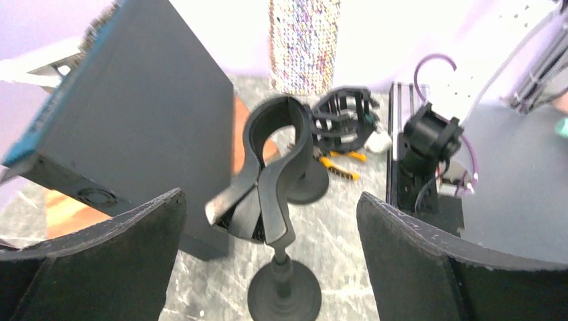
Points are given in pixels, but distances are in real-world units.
Operator: Checking: how far is the point at [103, 50] from the point at [381, 248]? Reply in plain English.
Robot: The distance is about 15.3 inches.
Operator: what is distance of the point at [107, 177] to the camera
Reply in plain English.
Robot: Close to 11.5 inches.
Operator: Can you tell if the point at [99, 104] is more than 9.2 inches away from the camera? True or false?
Robot: True
Operator: Which is the more distant of the point at [381, 248] and the point at [103, 50]? Reply in plain English.
Robot: The point at [103, 50] is more distant.
Operator: Find the distance between the point at [449, 243] and the point at [107, 177]. Reply in plain English.
Robot: Best guess: 12.2 inches.
